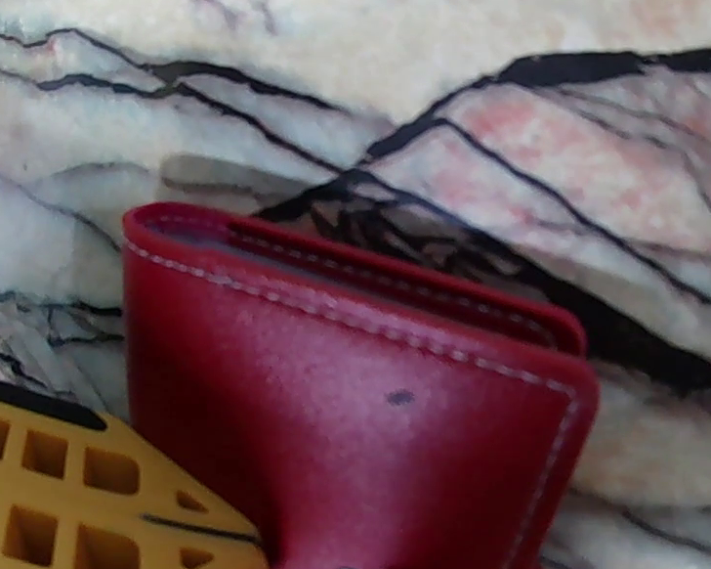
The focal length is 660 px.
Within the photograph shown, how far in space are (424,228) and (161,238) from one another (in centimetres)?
3.9

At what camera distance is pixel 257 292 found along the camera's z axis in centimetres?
8.9

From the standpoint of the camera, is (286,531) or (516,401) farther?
(286,531)

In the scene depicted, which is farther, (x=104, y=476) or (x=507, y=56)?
(x=104, y=476)

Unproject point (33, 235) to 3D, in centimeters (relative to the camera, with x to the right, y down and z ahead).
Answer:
(-7.2, -1.1, 13.3)

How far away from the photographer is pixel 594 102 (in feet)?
0.254

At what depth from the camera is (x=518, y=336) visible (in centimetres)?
8.5

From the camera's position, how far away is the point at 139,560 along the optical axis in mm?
87

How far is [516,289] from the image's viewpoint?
0.294ft

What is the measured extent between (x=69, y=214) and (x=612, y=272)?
10.3 centimetres

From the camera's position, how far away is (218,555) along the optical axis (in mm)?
95

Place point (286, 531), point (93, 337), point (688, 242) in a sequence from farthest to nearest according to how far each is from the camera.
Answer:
point (93, 337) → point (286, 531) → point (688, 242)

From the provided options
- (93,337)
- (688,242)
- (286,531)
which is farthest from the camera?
(93,337)

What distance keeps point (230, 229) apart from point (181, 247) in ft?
0.033

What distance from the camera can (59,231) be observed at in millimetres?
128

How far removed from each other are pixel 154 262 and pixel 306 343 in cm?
2.7

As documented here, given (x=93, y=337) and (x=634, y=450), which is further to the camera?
(x=93, y=337)

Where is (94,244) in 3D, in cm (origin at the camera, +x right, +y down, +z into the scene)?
(-5.2, -0.8, 12.4)

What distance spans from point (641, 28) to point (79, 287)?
0.379ft

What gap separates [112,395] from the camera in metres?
0.135

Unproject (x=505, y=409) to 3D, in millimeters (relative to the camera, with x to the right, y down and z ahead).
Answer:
(18, 15, 78)

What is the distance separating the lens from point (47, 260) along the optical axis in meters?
0.133

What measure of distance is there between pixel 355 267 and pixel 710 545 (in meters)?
0.071
